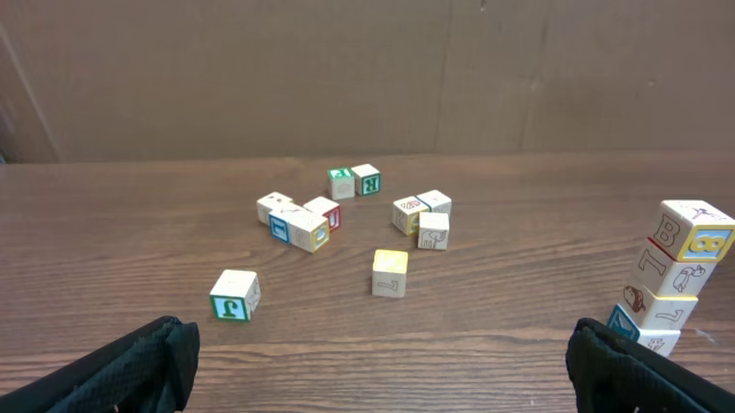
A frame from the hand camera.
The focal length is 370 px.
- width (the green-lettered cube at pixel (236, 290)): 41 millimetres
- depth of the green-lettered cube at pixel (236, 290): 302 millimetres
